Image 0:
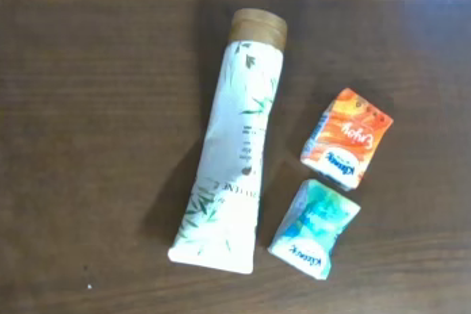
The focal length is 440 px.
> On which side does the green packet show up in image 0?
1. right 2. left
1.
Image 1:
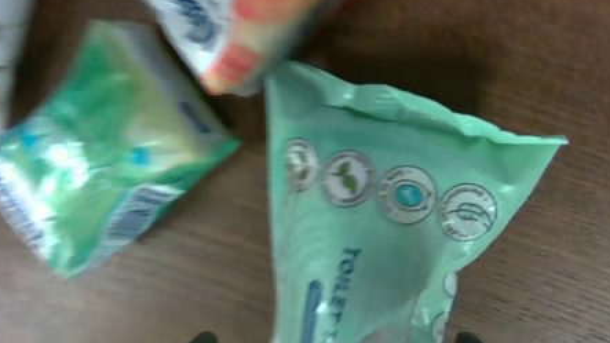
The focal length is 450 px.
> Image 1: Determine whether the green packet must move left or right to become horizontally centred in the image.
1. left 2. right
2.
